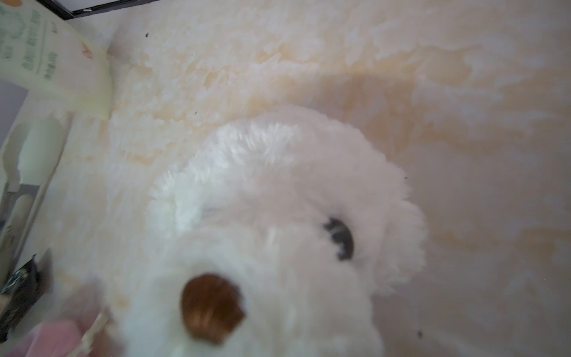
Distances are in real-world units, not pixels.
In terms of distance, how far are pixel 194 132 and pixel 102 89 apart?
178 mm

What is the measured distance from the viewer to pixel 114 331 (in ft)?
0.59

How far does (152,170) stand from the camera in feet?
0.70

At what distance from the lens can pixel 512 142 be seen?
0.11 m

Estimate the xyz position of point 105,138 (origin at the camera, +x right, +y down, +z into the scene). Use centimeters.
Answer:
(-22.4, -3.8, 26.1)

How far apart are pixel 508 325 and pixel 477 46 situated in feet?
0.49

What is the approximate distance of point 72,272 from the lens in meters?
0.22

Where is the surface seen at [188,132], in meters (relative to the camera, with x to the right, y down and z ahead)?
(-0.092, -0.035, 0.207)

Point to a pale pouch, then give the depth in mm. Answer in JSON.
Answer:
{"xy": [46, 62], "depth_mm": 221}

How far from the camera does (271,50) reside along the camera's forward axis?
0.631 ft

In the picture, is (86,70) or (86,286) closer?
(86,286)

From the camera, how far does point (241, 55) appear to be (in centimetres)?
20.5

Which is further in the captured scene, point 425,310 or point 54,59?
point 54,59

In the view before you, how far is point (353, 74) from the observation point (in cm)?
15.5

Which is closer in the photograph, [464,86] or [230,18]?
[464,86]

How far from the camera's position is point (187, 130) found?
0.684 feet

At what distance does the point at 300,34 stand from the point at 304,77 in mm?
44

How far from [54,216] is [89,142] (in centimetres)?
10.0
